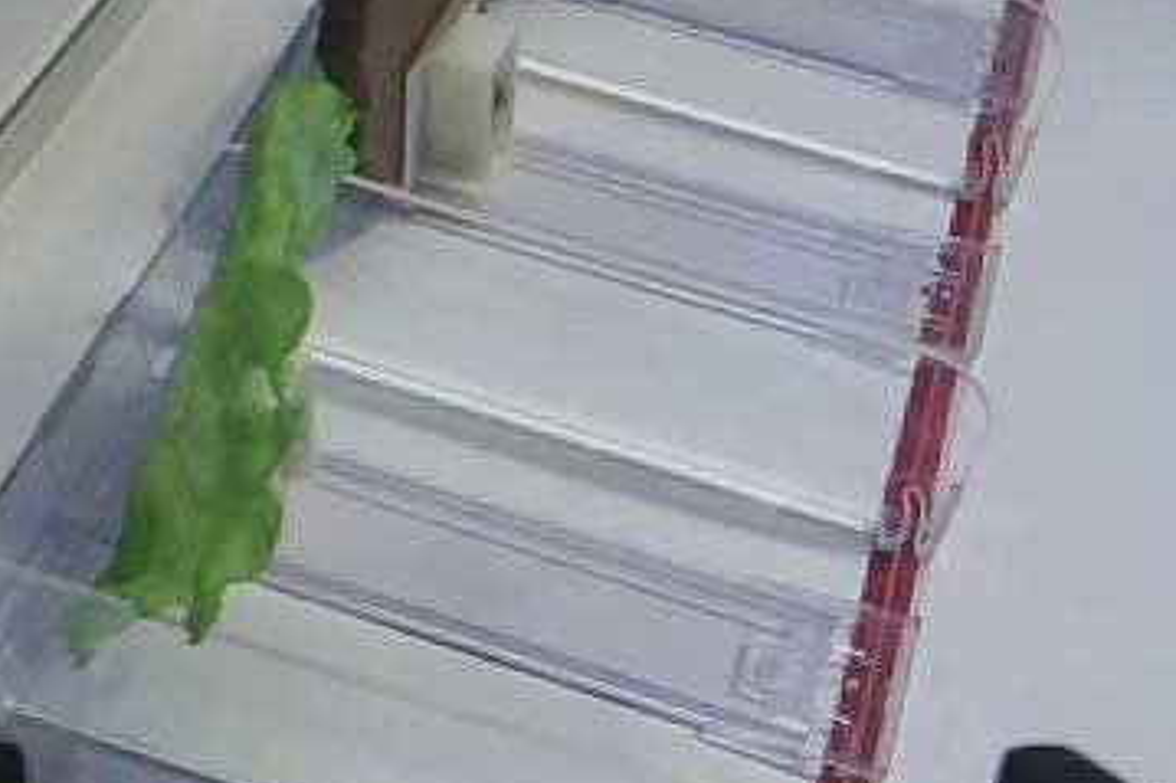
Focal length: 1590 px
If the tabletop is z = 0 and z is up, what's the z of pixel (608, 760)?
Its height is 0.000 m.
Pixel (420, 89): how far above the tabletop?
Its height is 0.039 m.
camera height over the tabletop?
It's 0.281 m up.
